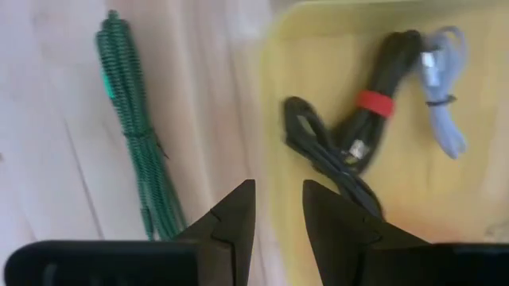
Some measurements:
how far forward along the tool axis is the bin @ (413, 207) relative to the finger tips
Don't use digits.

Twelve centimetres.

how far sideways is the bin @ (413, 207) from the tool tip
Don't use digits.

Right: fifteen centimetres.

Give the vertical distance between the gripper's pointing direction and the bin @ (413, 207) in the hand-mounted camera view. Don't use digits.

Down: nine centimetres.

